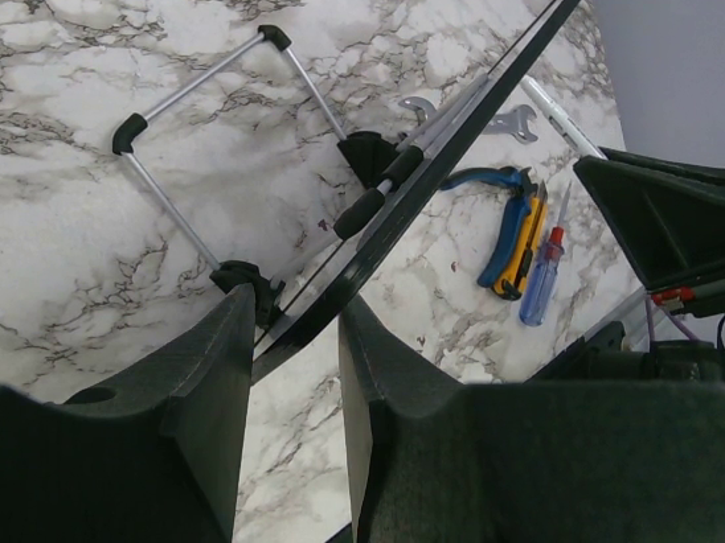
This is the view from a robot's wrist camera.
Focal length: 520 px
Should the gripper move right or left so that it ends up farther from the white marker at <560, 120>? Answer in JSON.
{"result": "left"}
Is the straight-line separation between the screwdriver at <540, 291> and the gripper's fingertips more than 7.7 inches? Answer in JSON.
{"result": true}
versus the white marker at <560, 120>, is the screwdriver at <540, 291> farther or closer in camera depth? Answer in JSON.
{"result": "farther"}
